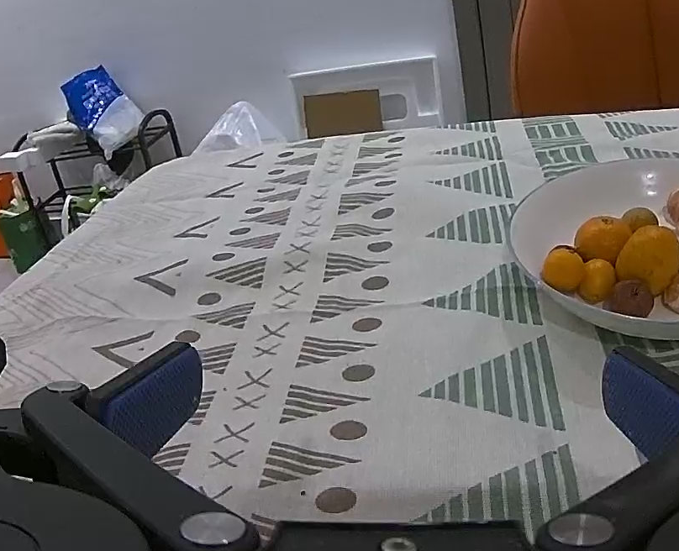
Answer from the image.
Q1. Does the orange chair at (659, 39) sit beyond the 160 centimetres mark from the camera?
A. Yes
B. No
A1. B

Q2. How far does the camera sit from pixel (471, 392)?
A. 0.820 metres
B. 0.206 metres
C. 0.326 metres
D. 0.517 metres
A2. C

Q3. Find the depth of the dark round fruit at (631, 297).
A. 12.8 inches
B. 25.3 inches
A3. A

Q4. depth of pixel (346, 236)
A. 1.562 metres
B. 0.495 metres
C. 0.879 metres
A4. B

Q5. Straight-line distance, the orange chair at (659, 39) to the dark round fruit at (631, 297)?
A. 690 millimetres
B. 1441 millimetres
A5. A

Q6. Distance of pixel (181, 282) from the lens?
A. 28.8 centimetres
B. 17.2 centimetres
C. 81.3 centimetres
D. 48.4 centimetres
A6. D

